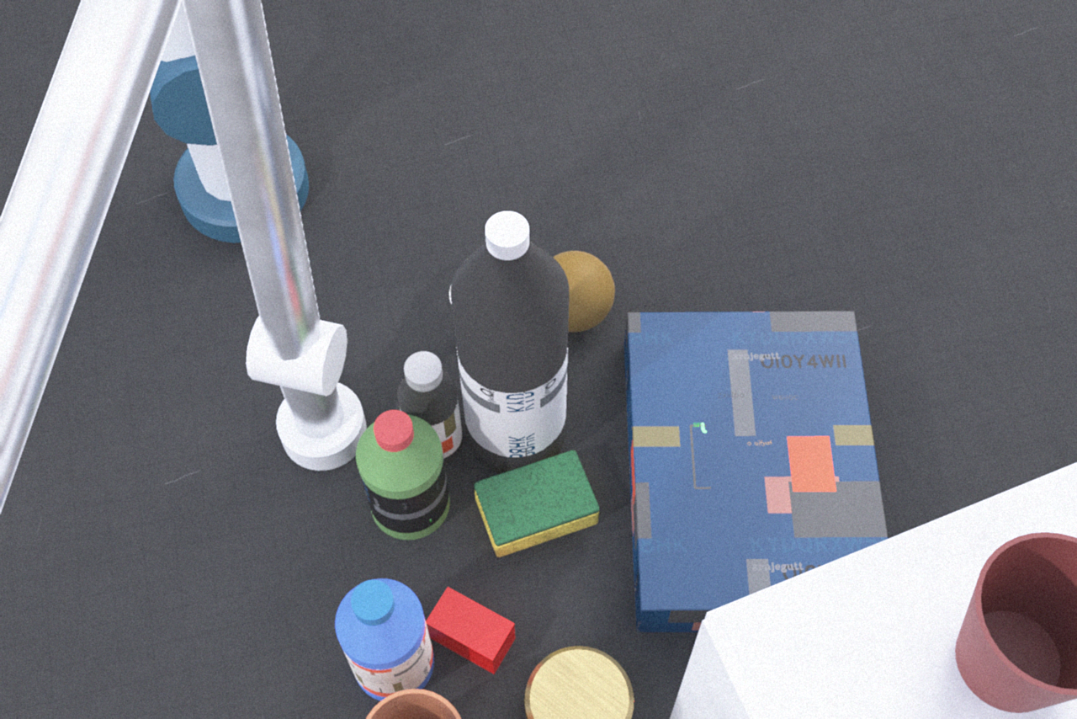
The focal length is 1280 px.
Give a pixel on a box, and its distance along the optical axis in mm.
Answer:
[743,455], 1074 mm

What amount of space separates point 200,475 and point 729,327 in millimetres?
484

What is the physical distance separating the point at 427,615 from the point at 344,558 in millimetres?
88

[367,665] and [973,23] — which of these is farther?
[973,23]

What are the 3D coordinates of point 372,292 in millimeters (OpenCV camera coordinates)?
(-158, -64, 1224)

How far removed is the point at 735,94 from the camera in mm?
1344

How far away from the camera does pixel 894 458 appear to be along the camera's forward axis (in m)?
1.135

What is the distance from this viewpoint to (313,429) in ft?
3.589

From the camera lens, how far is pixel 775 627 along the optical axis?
2.471 feet

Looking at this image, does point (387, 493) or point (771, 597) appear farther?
point (387, 493)

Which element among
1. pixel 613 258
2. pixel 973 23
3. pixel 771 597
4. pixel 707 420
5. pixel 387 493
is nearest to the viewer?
pixel 771 597

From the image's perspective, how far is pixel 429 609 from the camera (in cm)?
106.8

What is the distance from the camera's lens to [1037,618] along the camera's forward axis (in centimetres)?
74.7

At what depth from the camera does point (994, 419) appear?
115.3 cm

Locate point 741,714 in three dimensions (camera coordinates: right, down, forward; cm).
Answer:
(11.7, 20.5, 74.2)

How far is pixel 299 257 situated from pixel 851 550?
0.493 meters

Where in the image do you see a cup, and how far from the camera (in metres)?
(1023, 625), 0.749 metres

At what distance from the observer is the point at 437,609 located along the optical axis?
1.028m

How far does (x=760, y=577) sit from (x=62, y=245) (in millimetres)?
620
